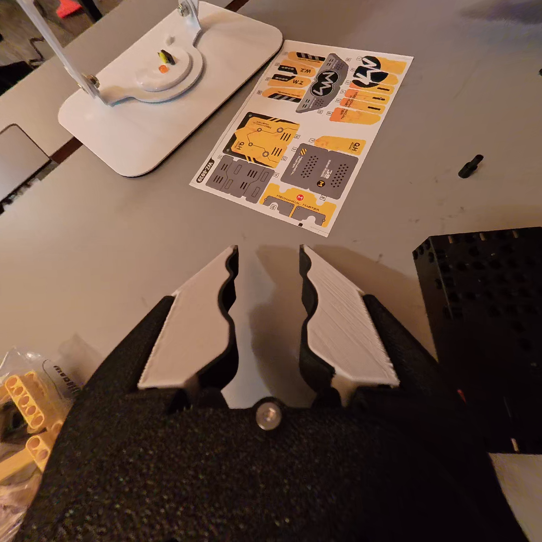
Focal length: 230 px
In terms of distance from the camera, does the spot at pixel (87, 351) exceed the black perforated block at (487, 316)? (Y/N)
Y.
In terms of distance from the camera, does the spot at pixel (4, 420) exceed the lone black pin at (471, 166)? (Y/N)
N.
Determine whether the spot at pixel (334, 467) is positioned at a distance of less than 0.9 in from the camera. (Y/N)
N.
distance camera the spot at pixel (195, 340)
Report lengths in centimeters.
7.4 cm.
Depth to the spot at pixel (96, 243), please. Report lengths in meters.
0.196 m.
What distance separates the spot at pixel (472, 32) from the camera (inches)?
8.0 in.
